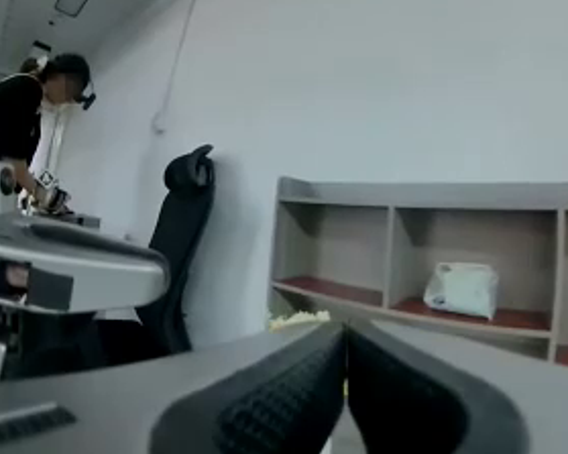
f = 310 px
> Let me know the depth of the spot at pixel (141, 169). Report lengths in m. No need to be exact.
about 1.63 m
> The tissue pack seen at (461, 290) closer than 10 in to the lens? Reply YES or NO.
NO
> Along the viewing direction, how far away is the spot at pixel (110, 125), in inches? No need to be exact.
about 82 in
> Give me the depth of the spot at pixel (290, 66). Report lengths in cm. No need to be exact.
about 96 cm
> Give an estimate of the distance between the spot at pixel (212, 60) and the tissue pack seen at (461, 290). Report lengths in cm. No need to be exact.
about 134 cm
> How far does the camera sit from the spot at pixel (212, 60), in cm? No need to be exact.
about 128 cm
